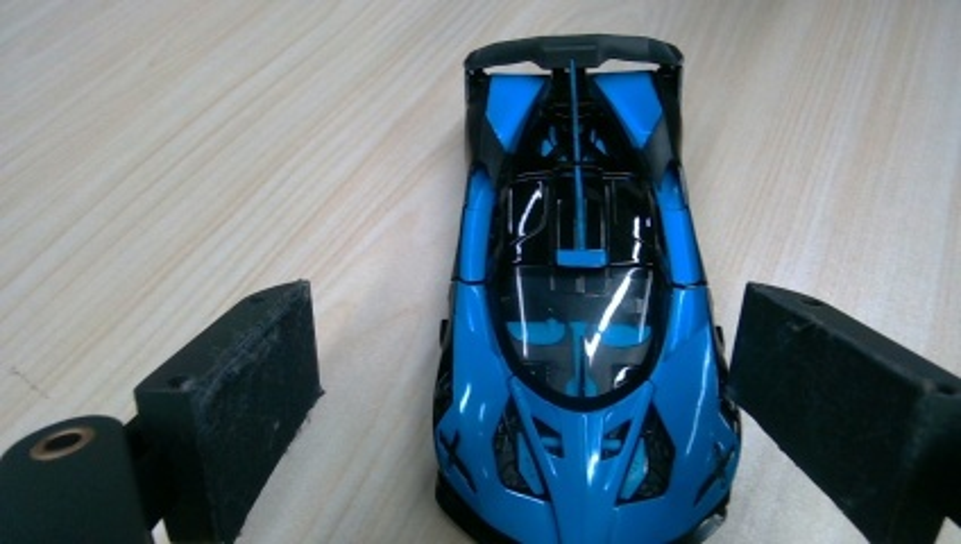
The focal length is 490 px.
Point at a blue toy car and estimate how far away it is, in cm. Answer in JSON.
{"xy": [588, 431], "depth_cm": 10.7}
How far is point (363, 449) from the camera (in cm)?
13.2
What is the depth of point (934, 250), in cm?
14.5
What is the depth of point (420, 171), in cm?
18.1
